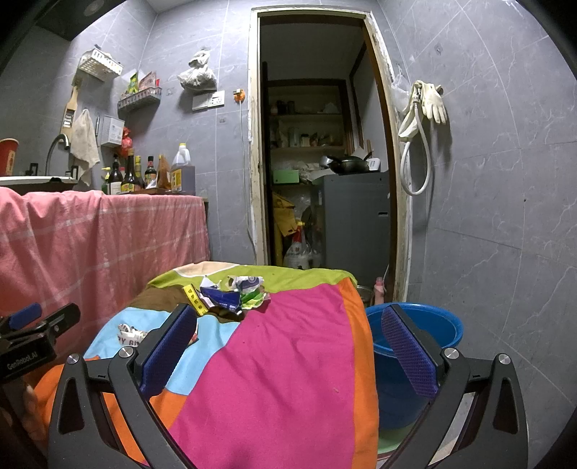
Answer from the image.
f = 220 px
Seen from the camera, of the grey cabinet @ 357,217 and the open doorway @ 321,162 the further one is the open doorway.
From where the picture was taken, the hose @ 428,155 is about 77 cm away.
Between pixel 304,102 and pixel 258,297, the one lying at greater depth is pixel 304,102.
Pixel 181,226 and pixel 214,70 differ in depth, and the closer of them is pixel 181,226.
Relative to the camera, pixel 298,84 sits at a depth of 197 cm.
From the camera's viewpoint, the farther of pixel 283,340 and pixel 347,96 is pixel 347,96.
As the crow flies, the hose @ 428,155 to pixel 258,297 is 91 cm.
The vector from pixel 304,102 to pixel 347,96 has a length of 47 cm.
